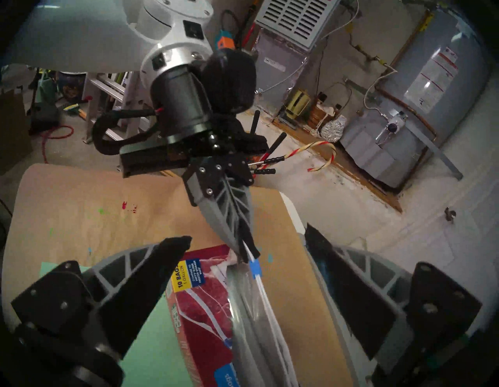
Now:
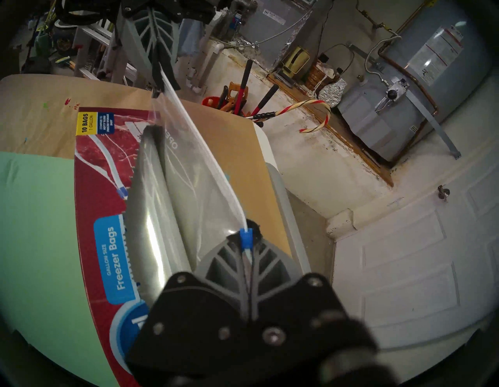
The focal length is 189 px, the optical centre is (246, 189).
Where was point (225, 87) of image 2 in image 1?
hidden
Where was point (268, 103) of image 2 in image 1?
[277, 148]
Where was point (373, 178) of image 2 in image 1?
[382, 207]
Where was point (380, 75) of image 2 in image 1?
[379, 110]
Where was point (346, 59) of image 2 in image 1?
[344, 96]
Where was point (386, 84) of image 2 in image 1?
[386, 118]
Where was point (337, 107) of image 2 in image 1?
[339, 141]
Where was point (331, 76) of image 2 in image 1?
[332, 114]
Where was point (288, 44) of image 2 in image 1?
[290, 89]
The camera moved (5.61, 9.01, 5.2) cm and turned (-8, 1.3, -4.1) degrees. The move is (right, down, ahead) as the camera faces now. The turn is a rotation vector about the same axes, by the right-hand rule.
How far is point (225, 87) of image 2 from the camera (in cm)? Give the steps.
Same point in image 1: hidden, so can't triangulate
Depth by eye ≈ 110.6 cm
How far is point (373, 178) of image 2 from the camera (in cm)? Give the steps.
Same point in image 1: (382, 207)
Lens distortion: too large to triangulate
Depth by eye ≈ 123.3 cm
